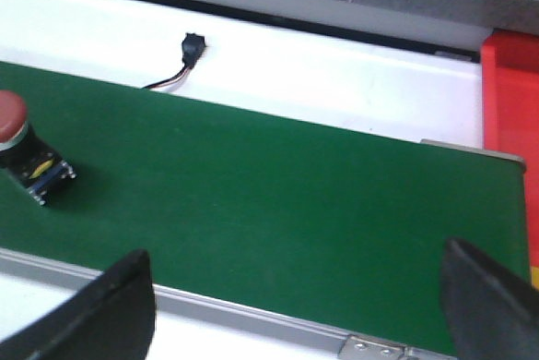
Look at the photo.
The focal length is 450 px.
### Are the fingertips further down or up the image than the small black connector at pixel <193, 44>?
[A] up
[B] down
[B]

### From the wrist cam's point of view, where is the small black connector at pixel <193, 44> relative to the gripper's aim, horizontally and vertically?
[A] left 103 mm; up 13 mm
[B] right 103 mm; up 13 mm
[A]

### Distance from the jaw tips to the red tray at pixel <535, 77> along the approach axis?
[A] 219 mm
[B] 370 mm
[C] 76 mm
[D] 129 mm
[B]

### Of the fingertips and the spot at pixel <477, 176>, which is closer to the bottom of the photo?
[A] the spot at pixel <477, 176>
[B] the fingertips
[B]

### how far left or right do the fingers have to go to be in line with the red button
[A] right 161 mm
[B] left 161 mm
[B]

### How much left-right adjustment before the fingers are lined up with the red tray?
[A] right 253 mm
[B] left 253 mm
[A]

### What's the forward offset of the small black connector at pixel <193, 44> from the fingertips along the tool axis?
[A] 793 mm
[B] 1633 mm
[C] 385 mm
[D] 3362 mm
[C]

